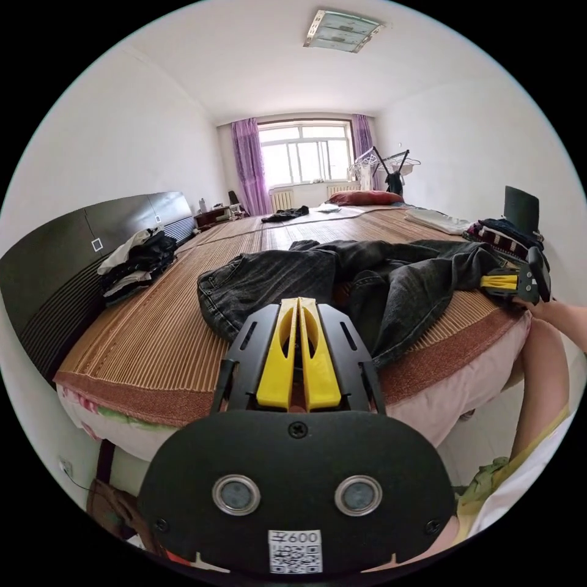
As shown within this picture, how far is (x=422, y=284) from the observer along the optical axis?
299 mm

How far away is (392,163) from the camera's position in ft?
8.848

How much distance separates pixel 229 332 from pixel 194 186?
10.073 feet

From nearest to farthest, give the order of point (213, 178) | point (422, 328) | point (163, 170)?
point (422, 328)
point (163, 170)
point (213, 178)

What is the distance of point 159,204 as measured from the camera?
1.295m

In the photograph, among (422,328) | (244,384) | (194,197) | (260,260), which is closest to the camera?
(244,384)

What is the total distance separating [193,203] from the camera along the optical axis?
2.137 meters

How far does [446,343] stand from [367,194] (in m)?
1.717

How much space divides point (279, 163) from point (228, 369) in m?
5.157

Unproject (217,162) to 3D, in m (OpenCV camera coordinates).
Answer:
(-1.899, -3.338, 3.209)

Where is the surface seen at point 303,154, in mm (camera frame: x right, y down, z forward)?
(224, -3831, 3642)

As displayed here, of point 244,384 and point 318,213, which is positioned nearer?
point 244,384

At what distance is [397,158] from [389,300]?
4240mm

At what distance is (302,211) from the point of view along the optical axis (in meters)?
1.548

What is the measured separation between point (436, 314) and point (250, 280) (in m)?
0.387

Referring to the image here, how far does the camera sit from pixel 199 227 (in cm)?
219.7

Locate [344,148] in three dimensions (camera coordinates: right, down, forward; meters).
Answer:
(1.355, -4.125, 3.552)

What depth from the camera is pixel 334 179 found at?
400.8 cm

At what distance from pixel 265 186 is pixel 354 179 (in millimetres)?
2418

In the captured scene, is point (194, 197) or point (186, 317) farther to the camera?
point (194, 197)

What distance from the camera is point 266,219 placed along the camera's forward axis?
54.62 inches

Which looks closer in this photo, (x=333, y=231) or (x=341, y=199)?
(x=333, y=231)

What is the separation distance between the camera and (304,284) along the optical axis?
1.020ft
